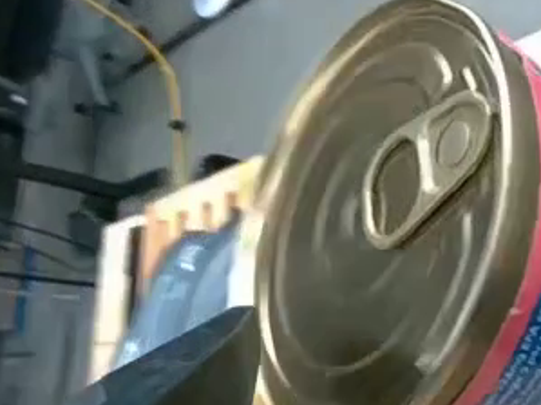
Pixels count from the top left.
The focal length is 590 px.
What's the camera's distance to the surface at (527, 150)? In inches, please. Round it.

3 in.

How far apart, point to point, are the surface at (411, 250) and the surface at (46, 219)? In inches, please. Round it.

120 in or so.

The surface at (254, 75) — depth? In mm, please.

The camera is 2245 mm from the surface at (254, 75).

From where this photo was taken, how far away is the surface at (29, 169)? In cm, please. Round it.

The surface at (29, 169) sits about 264 cm away.

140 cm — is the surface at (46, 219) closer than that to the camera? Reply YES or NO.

NO

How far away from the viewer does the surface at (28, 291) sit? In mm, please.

I'd estimate 3077 mm.

